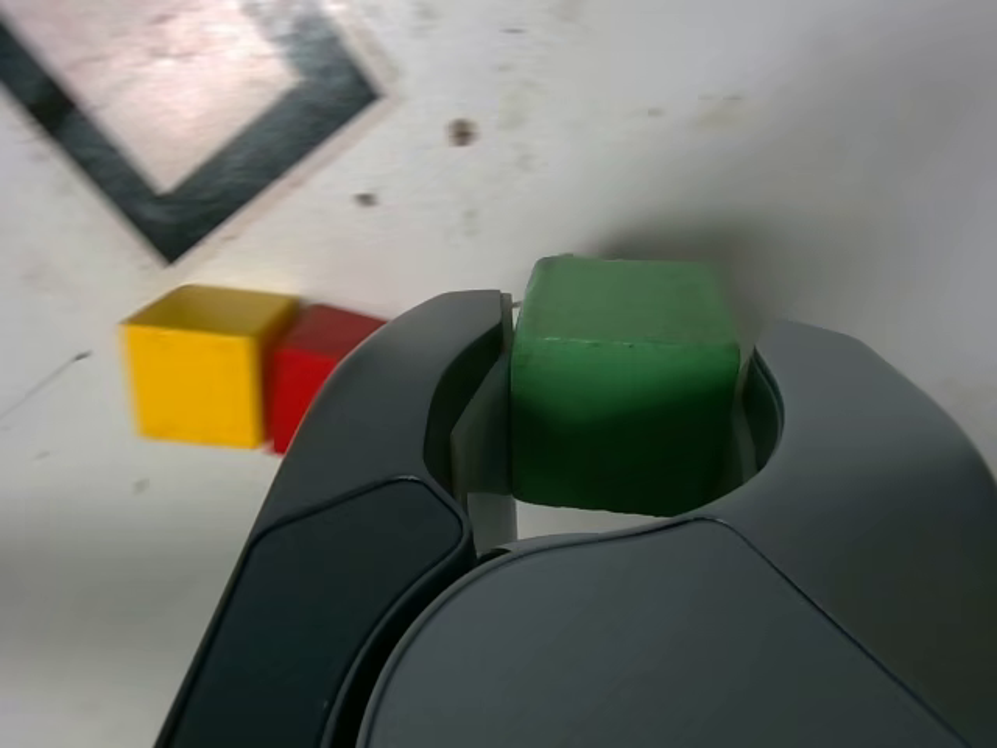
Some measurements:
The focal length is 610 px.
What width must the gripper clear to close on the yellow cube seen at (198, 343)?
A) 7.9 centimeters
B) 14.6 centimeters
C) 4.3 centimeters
C
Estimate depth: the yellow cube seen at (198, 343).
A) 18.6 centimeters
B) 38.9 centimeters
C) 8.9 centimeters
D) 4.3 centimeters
A
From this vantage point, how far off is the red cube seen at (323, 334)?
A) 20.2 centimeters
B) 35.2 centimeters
A
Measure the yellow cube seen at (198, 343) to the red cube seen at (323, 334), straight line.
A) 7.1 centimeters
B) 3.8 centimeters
B
